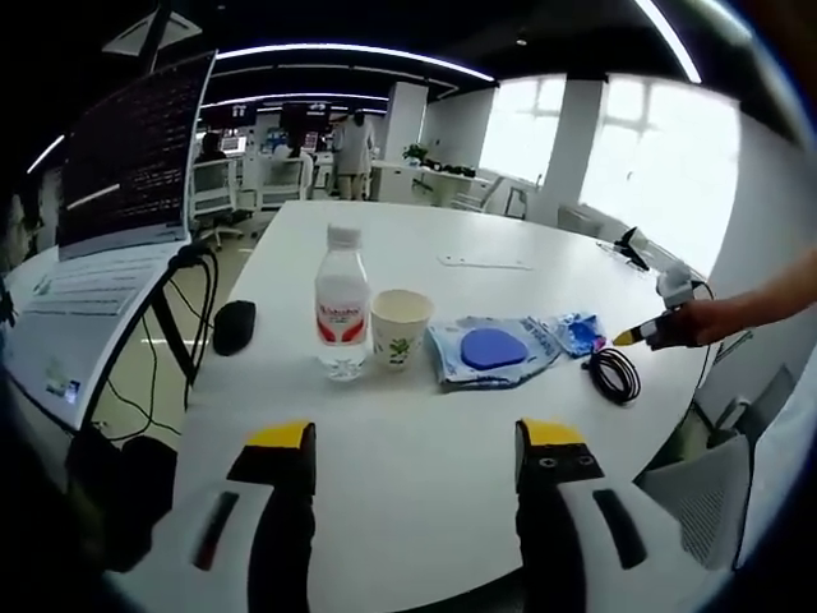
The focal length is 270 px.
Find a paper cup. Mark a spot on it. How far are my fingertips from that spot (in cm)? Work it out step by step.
Where the fingertips would meet: pixel (411, 410), depth ≈ 12.4 cm
Paper cup: pixel (398, 327), depth ≈ 28.2 cm
Forward = object depth − fingertip depth = 28.2 − 12.4 = 15.8 cm
Right of the fingertips ≈ -1.6 cm
Down from the fingertips ≈ -2.8 cm
Straight-line distance = √(forward² + right² + down²) = √(15.8² + (-1.6)² + (-2.8)²) = 16.1 cm
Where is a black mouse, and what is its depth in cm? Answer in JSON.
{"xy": [232, 327], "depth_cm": 29.8}
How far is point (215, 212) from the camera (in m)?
1.974
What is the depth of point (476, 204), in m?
2.696
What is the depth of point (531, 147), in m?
3.137
